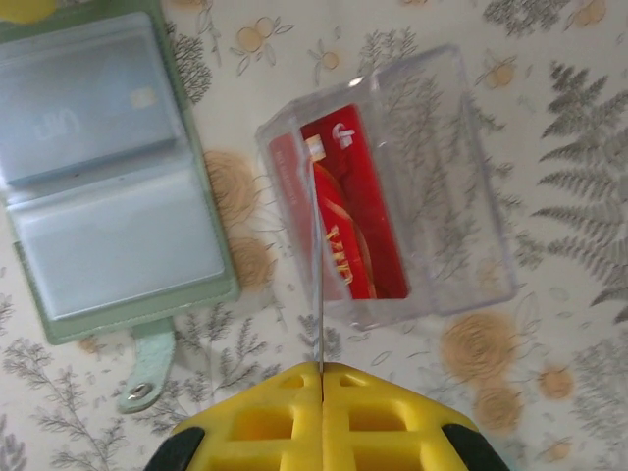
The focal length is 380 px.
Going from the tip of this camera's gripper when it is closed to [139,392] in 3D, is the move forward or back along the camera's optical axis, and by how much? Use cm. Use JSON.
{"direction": "forward", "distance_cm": 8.3}

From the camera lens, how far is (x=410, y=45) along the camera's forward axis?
19.9 centimetres

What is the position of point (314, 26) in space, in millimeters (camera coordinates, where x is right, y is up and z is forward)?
(-1, 107, 195)

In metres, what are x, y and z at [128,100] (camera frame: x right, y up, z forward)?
(-0.092, 0.066, 0.185)

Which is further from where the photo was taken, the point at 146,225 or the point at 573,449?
the point at 573,449

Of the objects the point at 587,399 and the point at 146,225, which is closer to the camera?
the point at 146,225

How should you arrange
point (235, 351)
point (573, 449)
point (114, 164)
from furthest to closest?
point (573, 449), point (235, 351), point (114, 164)

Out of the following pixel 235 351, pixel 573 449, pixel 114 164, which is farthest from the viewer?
pixel 573 449

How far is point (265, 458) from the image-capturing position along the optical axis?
58mm

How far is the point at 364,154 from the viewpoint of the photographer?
15.8 centimetres

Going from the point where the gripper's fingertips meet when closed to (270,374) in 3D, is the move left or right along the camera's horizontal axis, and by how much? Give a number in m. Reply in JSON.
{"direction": "left", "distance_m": 0.028}

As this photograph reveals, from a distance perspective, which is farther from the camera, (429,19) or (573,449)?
(573,449)

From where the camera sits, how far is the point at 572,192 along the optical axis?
0.215 m

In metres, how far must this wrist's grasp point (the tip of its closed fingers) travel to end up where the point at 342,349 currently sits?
0.129

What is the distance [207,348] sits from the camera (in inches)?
8.37

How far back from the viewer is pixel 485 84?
0.672 feet

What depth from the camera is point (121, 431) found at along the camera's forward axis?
0.215 metres

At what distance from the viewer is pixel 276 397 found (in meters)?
0.072

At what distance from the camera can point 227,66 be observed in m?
0.195

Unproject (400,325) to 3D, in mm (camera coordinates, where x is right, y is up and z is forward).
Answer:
(48, -51, 218)

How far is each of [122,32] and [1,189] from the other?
0.098m

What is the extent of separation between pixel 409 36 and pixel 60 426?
28.6 cm

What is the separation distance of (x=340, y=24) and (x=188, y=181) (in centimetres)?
11.2

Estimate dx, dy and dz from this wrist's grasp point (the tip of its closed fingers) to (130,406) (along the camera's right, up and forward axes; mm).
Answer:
(-84, -41, 75)

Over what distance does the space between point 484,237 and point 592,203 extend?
6.6 cm

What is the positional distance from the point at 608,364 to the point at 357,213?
0.634ft

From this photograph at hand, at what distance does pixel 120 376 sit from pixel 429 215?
0.635 ft
